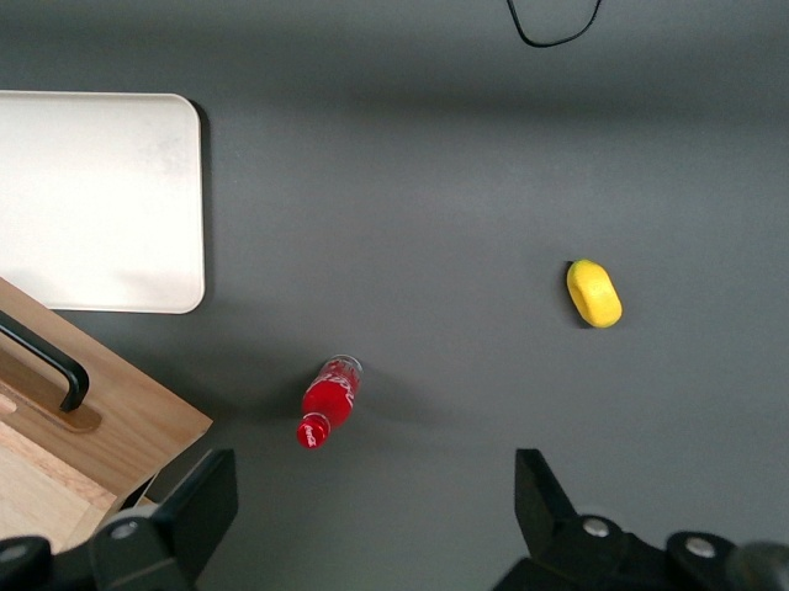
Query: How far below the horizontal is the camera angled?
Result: 82°
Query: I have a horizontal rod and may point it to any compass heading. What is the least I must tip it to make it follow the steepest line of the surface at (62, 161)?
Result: 0°
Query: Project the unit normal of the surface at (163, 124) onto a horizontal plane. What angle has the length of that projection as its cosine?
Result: 89°
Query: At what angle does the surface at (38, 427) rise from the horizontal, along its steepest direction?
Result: 87°
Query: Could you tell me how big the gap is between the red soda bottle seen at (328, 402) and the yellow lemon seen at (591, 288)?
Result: 0.267m
